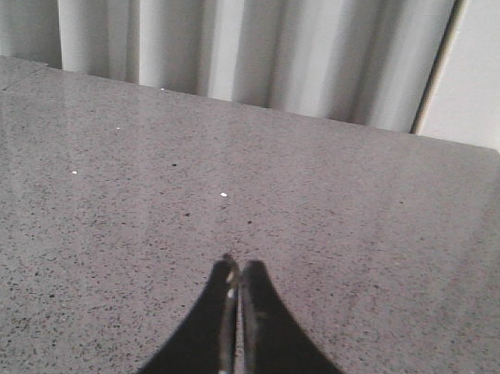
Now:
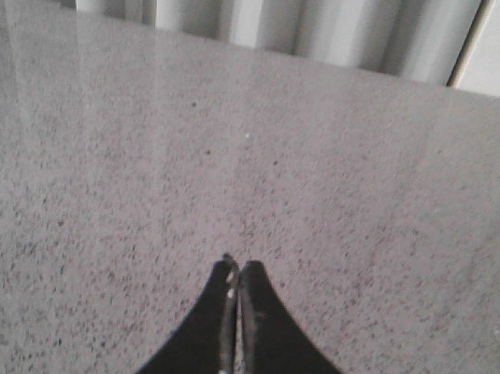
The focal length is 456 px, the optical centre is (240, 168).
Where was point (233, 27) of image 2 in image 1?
[211, 82]
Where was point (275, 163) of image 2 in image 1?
[249, 222]
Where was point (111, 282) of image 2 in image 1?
[98, 353]
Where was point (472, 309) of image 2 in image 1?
[425, 361]
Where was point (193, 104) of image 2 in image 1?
[174, 165]
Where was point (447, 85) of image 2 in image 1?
[410, 132]
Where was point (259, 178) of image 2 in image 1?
[234, 239]
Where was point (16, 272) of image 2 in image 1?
[12, 348]
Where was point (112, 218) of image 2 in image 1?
[99, 288]
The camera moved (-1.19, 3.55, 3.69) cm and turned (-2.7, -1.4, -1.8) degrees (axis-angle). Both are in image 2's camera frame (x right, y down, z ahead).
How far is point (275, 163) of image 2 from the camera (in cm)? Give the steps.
In image 1: (249, 222)
Lens distortion: small
With the camera's turn undone = (249, 222) rotated by (2.7, 1.4, 1.8) degrees = (259, 201)
Disparity in y = 201 - 163 = 38 px
Pixels from centre = 201 - 168 = 33 px
Depth = (focal length · move down - pixels from centre · move ahead) / disparity = (456 · 3.55 - 33 · 3.69) / 38 = (1618.8 - 121.77) / 38 = 1497.03 / 38 = 39.4 cm
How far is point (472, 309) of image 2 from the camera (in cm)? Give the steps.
In image 1: (425, 361)
Lens distortion: small
With the camera's turn undone = (425, 361) rotated by (2.7, 1.4, 1.8) degrees = (429, 344)
Disparity in x = 429 - 472 = -43 px
Pixels from centre = 429 - 240 = 189 px
Depth = (focal length · move right - pixels from centre · move ahead) / disparity = (456 · (-1.19) - 189 · 3.69) / (-43) = (-542.64 - 697.41) / (-43) = -1240.05 / (-43) = 28.8 cm
